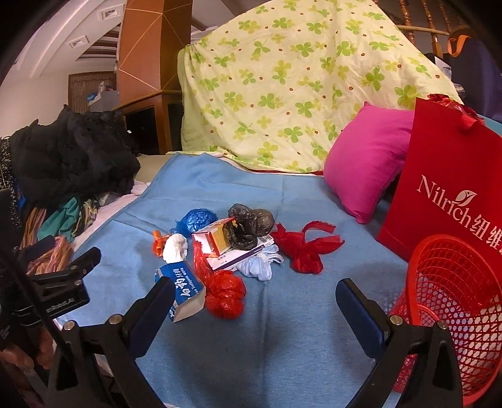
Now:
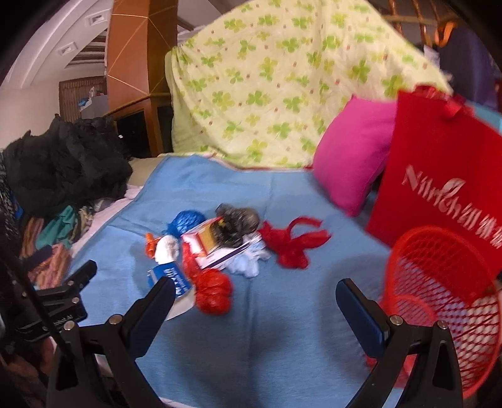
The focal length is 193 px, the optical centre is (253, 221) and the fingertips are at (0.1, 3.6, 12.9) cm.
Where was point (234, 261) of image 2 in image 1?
[247, 263]
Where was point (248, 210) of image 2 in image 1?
[263, 212]
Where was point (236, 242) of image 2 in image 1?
[249, 243]
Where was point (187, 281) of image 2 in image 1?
[198, 282]
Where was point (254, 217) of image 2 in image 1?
[269, 219]
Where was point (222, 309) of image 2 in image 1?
[235, 313]
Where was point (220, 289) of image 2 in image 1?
[234, 292]
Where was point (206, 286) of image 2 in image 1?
[219, 288]
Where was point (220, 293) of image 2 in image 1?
[233, 296]
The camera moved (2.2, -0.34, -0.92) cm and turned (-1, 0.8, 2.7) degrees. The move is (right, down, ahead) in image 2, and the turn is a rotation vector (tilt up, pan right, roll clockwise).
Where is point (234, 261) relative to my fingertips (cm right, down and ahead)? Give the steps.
In image 1: (247, 263)
Lens distortion: too large to triangulate
Depth by eye ≈ 31.8 cm
Right of the camera ≈ -3.3 cm
Down from the camera ≈ 6.7 cm
From the fingertips = (right, down, depth) − fingertips = (-3.3, 6.7, 31.8) − (0.1, 3.6, 12.9) = (-3.4, 3.1, 18.9) cm
Between the fingers? no
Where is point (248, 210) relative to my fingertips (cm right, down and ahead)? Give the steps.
In image 1: (263, 212)
Lens distortion: small
With the camera's turn undone = (263, 212) rotated by (1, -0.8, -2.7) degrees = (260, 208)
Disparity in x = 260 − 248 = 12 px
Pixels from centre = 260 − 253 = 7 px
Depth = (focal length × move right − pixels from centre × move ahead) ÷ disparity = (193 × 2.2 − 7 × (-0.92)) ÷ 12 = (424.6 − (-6.44)) ÷ 12 = 431.04 ÷ 12 = 35.9 cm
Right of the camera ≈ -1.0 cm
Down from the camera ≈ -1.9 cm
From the fingertips = (right, down, depth) − fingertips = (-1.0, -1.9, 35.9) − (0.1, 3.6, 12.9) = (-1.1, -5.5, 23.0) cm
Between the fingers? no
